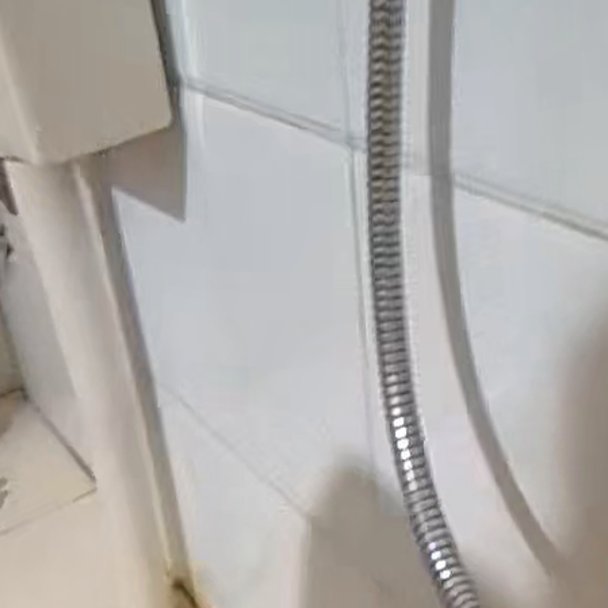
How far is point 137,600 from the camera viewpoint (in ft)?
3.05

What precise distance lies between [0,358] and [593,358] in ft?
3.37

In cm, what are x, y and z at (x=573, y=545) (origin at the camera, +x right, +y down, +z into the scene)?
(11.4, 10.2, 37.4)

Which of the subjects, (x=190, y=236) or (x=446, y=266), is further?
(x=190, y=236)

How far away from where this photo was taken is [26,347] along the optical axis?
1195 millimetres

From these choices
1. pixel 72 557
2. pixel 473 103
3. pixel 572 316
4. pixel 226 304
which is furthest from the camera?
pixel 72 557

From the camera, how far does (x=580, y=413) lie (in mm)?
352

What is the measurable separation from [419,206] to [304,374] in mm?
229

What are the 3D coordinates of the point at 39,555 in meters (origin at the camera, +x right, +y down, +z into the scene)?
(-0.294, 0.280, 1.000)

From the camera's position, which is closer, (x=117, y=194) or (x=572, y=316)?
(x=572, y=316)

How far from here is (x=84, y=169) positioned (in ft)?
2.10

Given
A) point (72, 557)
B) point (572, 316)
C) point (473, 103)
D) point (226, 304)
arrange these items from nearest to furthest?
point (572, 316)
point (473, 103)
point (226, 304)
point (72, 557)

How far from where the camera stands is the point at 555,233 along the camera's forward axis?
1.072ft

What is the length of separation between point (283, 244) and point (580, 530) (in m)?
0.25

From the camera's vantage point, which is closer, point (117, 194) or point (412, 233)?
point (412, 233)

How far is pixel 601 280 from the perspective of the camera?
1.045 ft

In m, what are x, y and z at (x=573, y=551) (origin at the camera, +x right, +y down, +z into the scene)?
(0.114, 0.104, 0.374)

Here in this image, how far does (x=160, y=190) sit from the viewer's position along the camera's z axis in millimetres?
613

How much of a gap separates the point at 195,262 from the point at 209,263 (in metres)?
0.02

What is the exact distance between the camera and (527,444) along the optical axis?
15.07 inches

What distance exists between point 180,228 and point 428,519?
1.100ft

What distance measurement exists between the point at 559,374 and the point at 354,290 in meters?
0.19

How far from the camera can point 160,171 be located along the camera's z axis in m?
0.60
